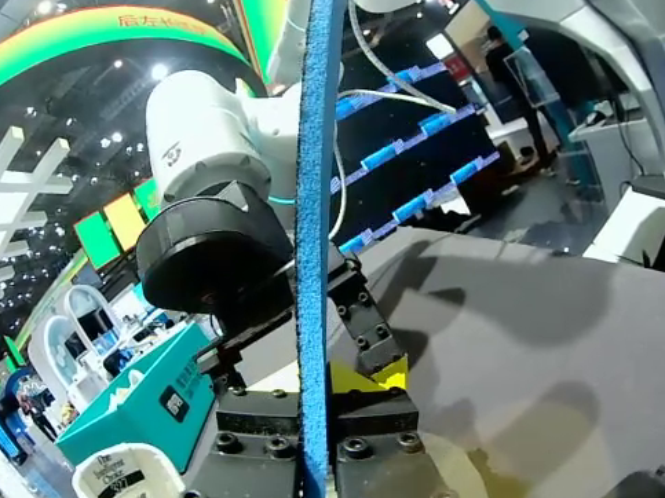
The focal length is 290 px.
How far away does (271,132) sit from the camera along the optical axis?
272mm

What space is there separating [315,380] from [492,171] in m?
3.585

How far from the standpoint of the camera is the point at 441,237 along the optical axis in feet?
2.077

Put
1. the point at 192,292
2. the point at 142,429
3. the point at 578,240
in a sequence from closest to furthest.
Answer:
the point at 192,292
the point at 142,429
the point at 578,240

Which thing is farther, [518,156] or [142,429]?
[518,156]

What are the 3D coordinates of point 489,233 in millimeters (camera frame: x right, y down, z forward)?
(1372, -144, 2291)

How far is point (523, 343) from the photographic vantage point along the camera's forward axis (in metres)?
0.225

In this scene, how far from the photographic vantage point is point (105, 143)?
5.025 meters

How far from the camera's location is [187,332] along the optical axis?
0.569 meters

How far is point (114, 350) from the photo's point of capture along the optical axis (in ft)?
13.621

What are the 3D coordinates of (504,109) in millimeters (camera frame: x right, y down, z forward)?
(3161, -2579, 4228)

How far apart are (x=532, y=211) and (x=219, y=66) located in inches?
242.39

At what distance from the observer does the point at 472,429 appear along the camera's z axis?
0.180m

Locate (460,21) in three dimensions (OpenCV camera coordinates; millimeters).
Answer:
(2980, -5297, 4715)

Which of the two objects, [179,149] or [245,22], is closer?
[179,149]

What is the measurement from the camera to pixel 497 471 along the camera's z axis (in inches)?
5.17

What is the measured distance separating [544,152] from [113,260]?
8.994m

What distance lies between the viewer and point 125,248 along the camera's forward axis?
20.483 ft

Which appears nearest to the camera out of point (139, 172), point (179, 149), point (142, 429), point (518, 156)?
point (179, 149)

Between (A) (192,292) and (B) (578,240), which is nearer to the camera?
(A) (192,292)

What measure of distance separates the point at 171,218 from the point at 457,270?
0.434 meters

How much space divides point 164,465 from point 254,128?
29.0 centimetres

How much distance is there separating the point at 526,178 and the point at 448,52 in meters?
4.499
